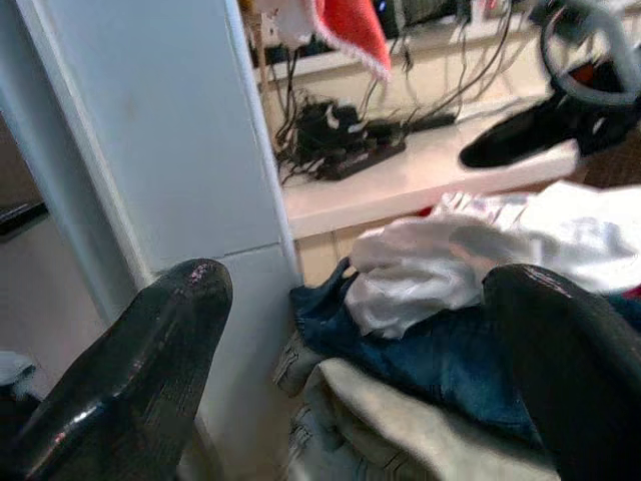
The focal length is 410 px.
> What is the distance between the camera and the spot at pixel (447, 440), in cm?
approximately 25.4 centimetres
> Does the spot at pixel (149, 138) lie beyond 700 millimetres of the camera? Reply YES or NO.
NO
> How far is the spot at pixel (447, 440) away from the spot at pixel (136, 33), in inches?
approximately 14.1 inches
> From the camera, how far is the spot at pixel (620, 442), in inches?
approximately 2.4 inches
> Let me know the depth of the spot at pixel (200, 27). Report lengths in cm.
approximately 30.9 centimetres
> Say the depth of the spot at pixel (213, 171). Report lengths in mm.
approximately 345 millimetres
